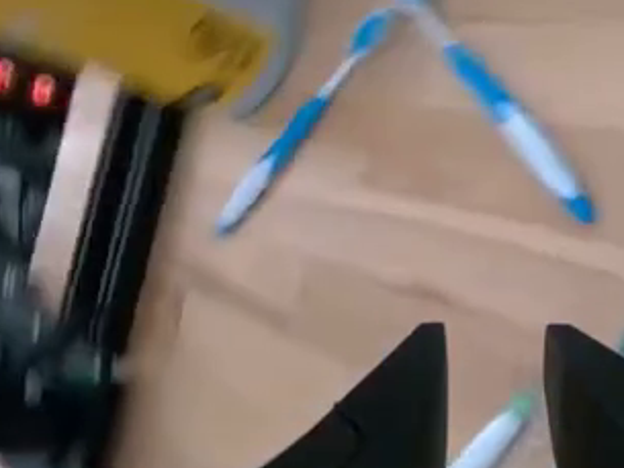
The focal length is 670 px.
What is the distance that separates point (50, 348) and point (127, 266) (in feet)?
0.257

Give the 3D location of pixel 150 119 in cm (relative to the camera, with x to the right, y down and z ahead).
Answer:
(-11.3, -8.3, 51.3)

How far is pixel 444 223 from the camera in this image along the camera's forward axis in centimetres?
32.1

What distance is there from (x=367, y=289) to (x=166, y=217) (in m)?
0.207

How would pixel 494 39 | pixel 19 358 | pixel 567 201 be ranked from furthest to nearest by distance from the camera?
pixel 19 358
pixel 494 39
pixel 567 201

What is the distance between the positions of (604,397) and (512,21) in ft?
0.889

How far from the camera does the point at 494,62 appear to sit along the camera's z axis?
31.3 cm

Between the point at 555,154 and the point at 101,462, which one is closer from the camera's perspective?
the point at 555,154

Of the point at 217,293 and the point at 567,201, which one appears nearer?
the point at 567,201

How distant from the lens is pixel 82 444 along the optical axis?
50.3cm

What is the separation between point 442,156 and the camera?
32.8 cm

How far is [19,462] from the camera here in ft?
1.711

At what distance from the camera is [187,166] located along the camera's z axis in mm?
497

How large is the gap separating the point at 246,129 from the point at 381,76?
0.387 feet

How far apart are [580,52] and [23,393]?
42.4 centimetres

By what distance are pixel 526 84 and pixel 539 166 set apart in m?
0.044

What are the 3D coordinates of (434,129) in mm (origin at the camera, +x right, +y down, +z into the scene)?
(63, -53, 334)

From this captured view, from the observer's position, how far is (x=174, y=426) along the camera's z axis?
45.9 cm

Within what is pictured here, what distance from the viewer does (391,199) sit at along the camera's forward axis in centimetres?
34.9

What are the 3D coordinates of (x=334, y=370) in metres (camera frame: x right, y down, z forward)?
(0.013, 0.073, 0.360)

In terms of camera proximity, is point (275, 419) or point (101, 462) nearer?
point (275, 419)

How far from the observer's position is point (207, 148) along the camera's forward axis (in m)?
0.481

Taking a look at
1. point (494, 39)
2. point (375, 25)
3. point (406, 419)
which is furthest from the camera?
point (375, 25)
